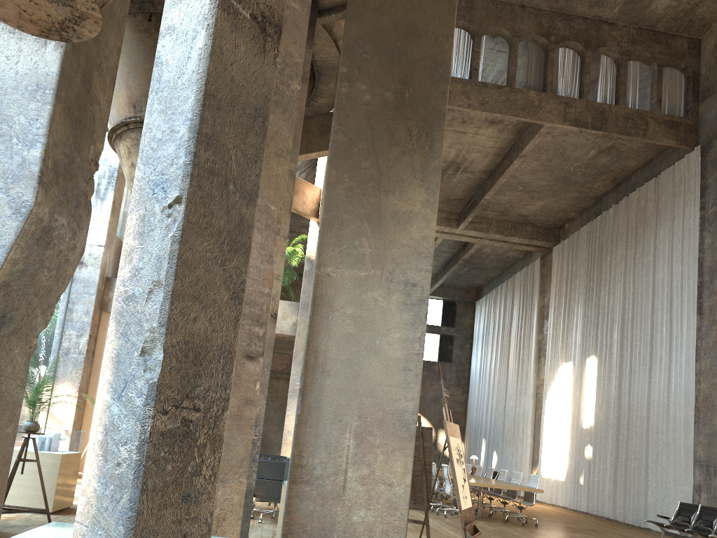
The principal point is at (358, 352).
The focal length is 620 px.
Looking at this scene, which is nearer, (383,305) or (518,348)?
(383,305)

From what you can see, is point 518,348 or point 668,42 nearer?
point 668,42

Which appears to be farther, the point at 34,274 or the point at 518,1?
the point at 518,1

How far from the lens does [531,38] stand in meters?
14.2

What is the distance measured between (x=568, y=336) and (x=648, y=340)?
4425 millimetres

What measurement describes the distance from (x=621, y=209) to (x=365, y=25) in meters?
13.1

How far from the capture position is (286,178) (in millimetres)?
5167

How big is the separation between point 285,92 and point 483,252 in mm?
20452

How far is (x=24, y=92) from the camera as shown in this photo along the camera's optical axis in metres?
5.35

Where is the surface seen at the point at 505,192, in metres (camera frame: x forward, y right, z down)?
(19.01, 4.55, -4.92)

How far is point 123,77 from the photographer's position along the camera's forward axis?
7.58 metres

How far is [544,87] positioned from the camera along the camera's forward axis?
14099mm

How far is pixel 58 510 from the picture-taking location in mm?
7766

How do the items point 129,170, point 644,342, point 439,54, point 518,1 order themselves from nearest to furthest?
point 439,54 < point 129,170 < point 518,1 < point 644,342

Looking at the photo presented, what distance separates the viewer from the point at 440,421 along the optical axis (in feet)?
97.3

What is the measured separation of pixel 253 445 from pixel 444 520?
20.2ft

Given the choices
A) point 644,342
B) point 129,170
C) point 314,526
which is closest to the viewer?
point 314,526

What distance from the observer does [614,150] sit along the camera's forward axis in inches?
623

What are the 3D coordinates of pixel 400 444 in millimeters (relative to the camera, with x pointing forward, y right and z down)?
(5550, 382, 831)

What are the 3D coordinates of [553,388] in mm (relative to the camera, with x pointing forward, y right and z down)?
(19824, 6282, 1165)

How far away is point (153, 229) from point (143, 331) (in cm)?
35

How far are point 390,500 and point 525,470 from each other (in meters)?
17.1

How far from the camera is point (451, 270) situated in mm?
25814
